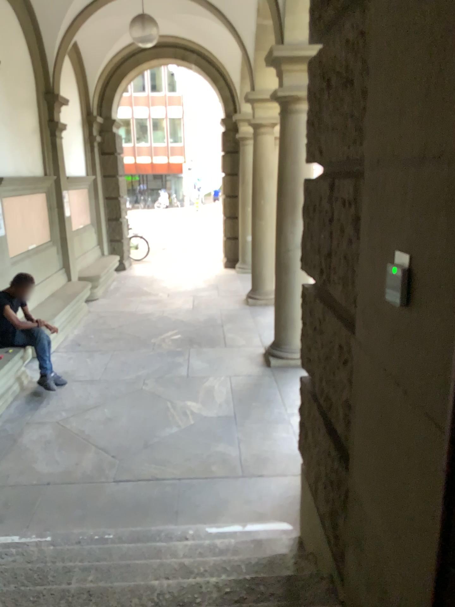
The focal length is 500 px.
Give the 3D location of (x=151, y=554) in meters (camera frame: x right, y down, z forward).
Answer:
(-0.38, 1.30, 2.50)

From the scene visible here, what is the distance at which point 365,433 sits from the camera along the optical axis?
1446mm

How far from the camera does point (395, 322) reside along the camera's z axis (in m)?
1.17

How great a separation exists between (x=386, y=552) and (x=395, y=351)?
1.75 ft

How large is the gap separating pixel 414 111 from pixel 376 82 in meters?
0.27

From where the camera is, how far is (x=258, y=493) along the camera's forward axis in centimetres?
357

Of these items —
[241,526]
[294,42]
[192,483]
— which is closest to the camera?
[294,42]

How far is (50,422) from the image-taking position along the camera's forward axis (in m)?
4.56

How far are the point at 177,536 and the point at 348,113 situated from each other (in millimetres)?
2417

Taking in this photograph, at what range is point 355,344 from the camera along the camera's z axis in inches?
61.2

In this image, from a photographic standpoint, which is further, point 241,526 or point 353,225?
point 241,526

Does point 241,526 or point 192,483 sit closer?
point 241,526

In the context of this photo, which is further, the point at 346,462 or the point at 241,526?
the point at 241,526

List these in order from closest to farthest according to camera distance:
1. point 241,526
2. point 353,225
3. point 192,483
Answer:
1. point 353,225
2. point 241,526
3. point 192,483

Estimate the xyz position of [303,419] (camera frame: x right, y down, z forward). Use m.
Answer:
(0.40, 0.64, 2.57)

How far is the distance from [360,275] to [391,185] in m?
0.33

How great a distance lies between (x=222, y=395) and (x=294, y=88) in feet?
11.1

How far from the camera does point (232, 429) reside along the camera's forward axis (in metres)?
4.46

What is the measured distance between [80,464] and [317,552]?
233 centimetres

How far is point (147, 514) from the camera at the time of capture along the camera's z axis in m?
3.29

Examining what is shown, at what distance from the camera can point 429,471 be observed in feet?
3.31

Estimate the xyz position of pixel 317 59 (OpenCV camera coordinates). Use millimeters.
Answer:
(377, -985, 2061)

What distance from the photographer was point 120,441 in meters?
4.28
